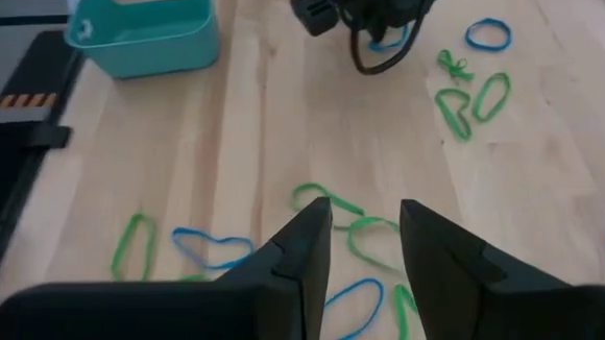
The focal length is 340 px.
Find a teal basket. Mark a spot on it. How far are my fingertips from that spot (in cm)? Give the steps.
Where the fingertips would meet: at (368, 211), depth ≈ 10.9 cm
Teal basket: at (156, 26), depth ≈ 44.1 cm
Ahead = object depth − fingertip depth = 44.1 − 10.9 = 33.2 cm
Right of the fingertips ≈ -24.5 cm
Down from the fingertips ≈ -18.6 cm
Total distance = √(ahead² + right² + down²) = √(33.2² + (-24.5)² + (-18.6)²) = 45.3 cm
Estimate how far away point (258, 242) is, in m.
0.305
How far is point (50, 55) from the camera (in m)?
0.422
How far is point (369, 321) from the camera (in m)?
0.271
